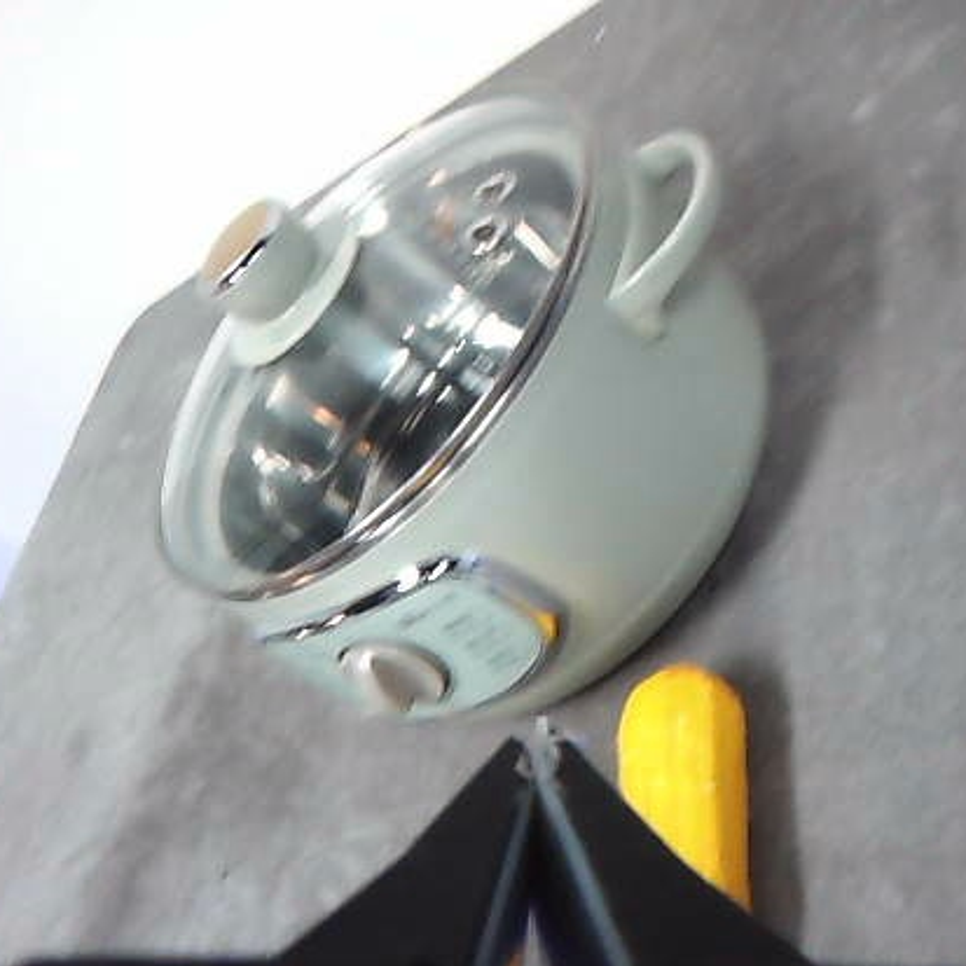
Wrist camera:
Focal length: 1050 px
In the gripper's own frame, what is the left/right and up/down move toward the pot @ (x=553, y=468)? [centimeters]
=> To line the gripper up with the pot @ (x=553, y=468) in its own frame, it should move 0.3 centimeters to the right and 2.6 centimeters down.
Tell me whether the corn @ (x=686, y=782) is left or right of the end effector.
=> I'd say right.
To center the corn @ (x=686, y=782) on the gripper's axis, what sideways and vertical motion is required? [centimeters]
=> Go 4.5 centimeters to the right and 11.8 centimeters down.
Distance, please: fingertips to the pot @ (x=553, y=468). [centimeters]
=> That's about 22.0 centimeters.
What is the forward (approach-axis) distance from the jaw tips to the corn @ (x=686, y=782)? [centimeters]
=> 17.5 centimeters in the pointing direction.
